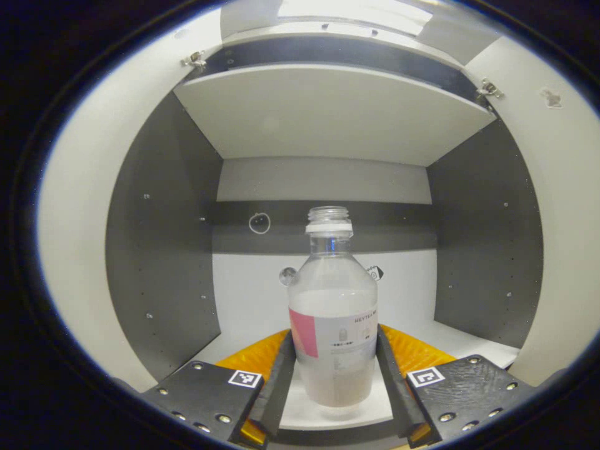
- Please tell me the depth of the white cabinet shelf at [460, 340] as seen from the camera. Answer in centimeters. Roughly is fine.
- approximately 23 cm
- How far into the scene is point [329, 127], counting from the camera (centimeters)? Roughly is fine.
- approximately 32 cm
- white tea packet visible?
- nope
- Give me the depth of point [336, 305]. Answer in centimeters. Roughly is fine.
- approximately 10 cm
